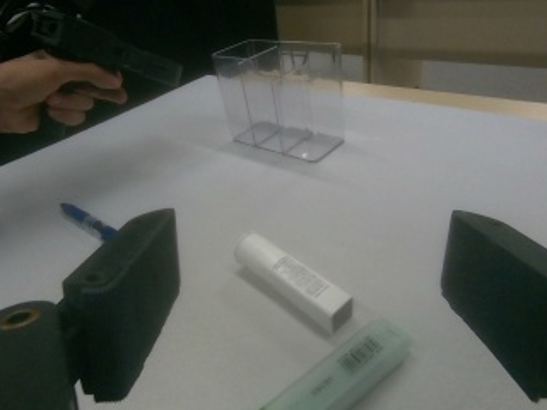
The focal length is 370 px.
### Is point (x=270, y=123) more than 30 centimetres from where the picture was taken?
yes

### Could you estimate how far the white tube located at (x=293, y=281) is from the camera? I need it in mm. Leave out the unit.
227

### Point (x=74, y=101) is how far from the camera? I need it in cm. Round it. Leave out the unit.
37

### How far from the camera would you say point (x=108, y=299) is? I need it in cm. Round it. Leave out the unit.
6

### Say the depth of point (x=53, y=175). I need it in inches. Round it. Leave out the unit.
17

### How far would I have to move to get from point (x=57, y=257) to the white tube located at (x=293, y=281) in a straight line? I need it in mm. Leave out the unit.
214

